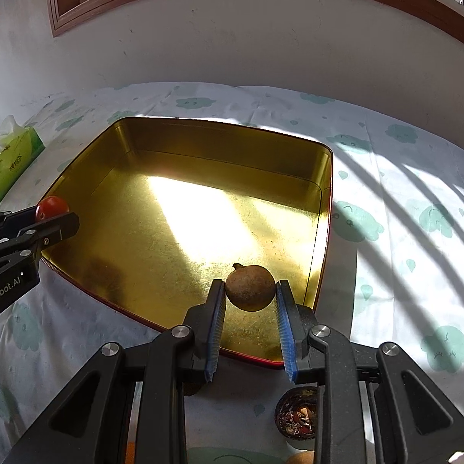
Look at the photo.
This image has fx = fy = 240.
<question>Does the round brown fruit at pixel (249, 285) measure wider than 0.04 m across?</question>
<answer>No</answer>
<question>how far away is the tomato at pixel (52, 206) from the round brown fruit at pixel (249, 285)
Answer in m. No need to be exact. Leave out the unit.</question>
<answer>0.15</answer>
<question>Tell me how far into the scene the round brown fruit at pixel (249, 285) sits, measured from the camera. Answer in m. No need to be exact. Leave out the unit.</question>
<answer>0.11</answer>
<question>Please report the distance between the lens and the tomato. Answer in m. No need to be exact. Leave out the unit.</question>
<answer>0.13</answer>
